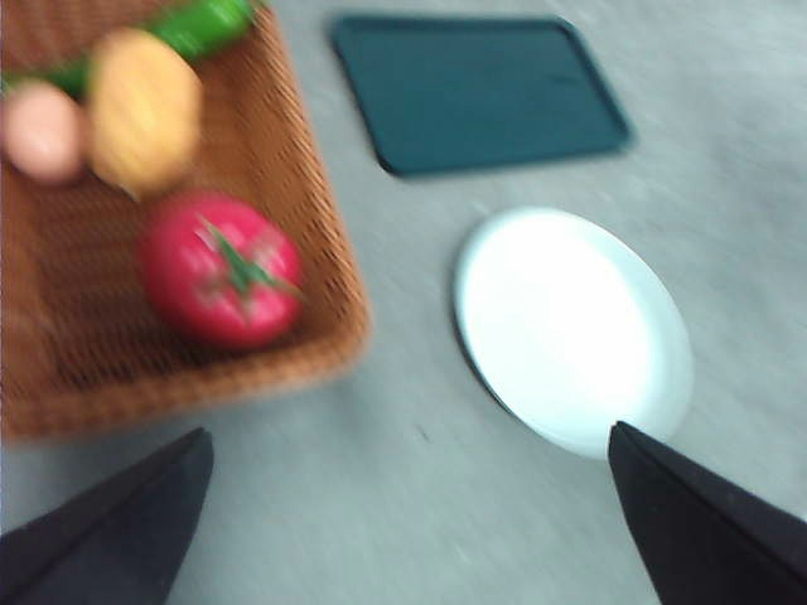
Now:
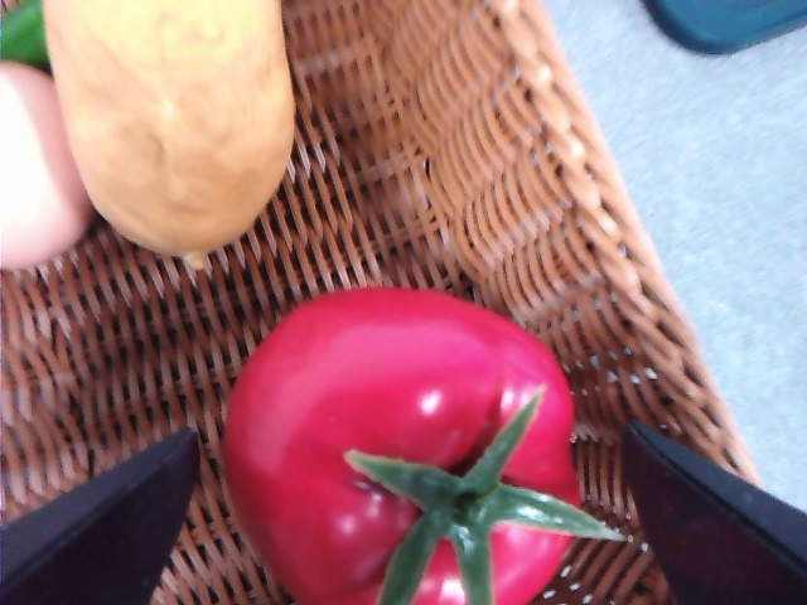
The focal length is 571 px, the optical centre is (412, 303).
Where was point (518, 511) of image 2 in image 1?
[268, 275]
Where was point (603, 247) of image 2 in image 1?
[322, 212]
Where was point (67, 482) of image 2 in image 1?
[27, 289]
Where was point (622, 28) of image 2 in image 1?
[363, 160]
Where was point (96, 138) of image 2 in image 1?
[111, 124]
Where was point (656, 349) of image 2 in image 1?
[336, 251]
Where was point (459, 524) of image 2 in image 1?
[244, 271]
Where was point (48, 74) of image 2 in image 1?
[79, 104]
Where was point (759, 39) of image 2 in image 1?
[424, 179]
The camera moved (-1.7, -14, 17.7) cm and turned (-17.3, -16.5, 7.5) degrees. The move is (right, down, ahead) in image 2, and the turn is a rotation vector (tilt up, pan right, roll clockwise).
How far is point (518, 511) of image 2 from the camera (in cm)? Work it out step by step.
Same point in image 1: (268, 275)
Lens distortion: small
With the camera's turn undone = (268, 275) rotated by (17.3, 16.5, -7.5) degrees = (419, 106)
Shift in y = 106 - 511 = -405 px
Pixels from centre = 106 - 303 = -197 px
Depth = (focal length × move down - pixels from centre × move ahead) / shift = (571 × (-14) - (-197) × 17.7) / (-405) = (-7994 - (-3486.9)) / (-405) = -4507.1 / (-405) = 11.1 cm
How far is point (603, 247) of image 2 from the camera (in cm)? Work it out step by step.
Same point in image 1: (322, 212)
Lens distortion: small
With the camera's turn undone = (322, 212) rotated by (17.3, 16.5, -7.5) degrees = (463, 24)
Shift in y = 24 - 247 = -223 px
Pixels from centre = 24 - 303 = -279 px
Depth = (focal length × move down - pixels from centre × move ahead) / shift = (571 × (-14) - (-279) × 17.7) / (-223) = (-7994 - (-4938.3)) / (-223) = -3055.7 / (-223) = 13.7 cm
